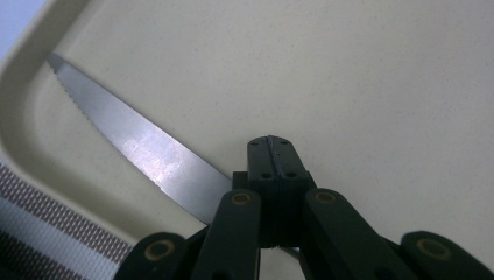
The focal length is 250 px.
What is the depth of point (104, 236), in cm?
11.9
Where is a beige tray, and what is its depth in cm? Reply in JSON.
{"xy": [378, 88], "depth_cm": 13.3}
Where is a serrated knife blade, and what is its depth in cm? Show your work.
Position in the image: (145, 154)
Edges: (120, 151), (144, 118)
Apparent span = sqrt((144 - 120)^2 + (151 - 118)^2) = 41 px
Actual span ≈ 2.0 cm
Distance from the camera = focal length * actual span / apparent span = 250 * 2.0 / 41 = 12.2 cm
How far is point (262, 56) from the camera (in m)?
0.130
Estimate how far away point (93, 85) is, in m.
0.122
